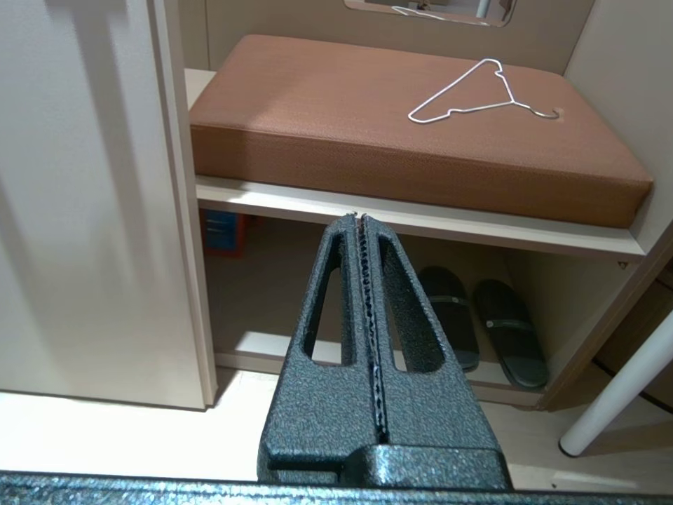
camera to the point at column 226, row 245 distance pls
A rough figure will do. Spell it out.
forty-three inches
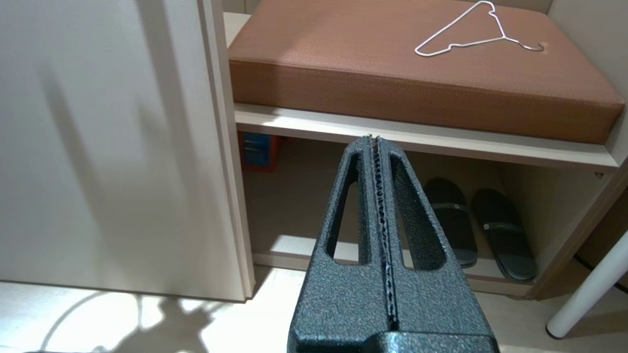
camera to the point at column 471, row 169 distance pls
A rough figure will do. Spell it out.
forty-five inches
